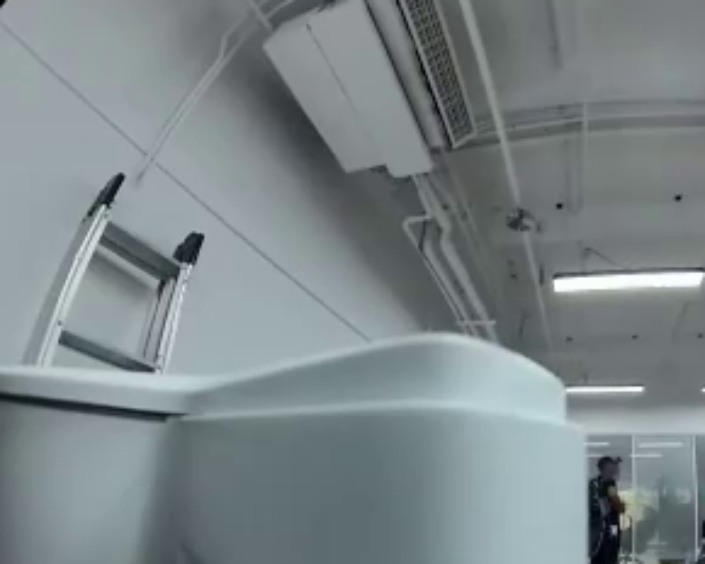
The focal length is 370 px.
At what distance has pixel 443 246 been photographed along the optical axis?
2.382m

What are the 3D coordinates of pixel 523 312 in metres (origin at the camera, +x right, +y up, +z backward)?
(2.229, -0.327, -4.524)

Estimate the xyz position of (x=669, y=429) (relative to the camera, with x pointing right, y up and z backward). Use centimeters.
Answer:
(495.4, -210.9, -403.9)

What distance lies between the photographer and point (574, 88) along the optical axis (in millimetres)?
1835

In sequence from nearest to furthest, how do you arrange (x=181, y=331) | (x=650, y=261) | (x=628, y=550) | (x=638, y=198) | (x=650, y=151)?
(x=181, y=331) → (x=650, y=151) → (x=638, y=198) → (x=650, y=261) → (x=628, y=550)

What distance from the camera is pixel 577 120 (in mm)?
1848

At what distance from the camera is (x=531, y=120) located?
1.987m

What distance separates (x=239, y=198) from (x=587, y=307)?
4.123 metres

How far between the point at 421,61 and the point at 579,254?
101.91 inches

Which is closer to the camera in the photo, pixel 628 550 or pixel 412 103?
pixel 412 103

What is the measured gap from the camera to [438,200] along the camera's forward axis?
229.9cm

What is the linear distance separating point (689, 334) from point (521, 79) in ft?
15.187

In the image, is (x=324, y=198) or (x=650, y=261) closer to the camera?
(x=324, y=198)

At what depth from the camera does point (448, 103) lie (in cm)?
171.4

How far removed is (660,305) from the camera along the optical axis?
137.37 inches

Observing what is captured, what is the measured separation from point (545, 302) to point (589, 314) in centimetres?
68.1

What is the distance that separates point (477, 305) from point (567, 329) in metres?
2.738

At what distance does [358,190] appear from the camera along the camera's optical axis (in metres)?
2.670

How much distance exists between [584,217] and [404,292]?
169.2cm

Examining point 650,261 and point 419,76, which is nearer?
point 419,76

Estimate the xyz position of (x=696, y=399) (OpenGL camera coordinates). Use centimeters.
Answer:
(543.4, -159.9, -398.3)

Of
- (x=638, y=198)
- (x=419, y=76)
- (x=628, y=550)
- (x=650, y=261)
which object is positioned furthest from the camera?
(x=628, y=550)

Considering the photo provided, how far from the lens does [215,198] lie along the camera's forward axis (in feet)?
5.497
